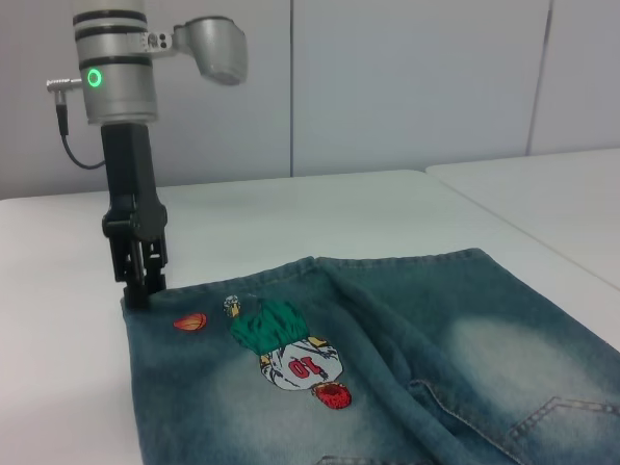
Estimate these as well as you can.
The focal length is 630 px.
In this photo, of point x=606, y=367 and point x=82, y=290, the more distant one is point x=82, y=290.
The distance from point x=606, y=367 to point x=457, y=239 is 244 millimetres.
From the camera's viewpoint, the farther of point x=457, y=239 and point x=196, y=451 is point x=457, y=239.
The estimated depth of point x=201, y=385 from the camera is 452 millimetres.
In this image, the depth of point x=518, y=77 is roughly 924 millimetres.
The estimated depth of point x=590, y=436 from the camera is 409 millimetres.
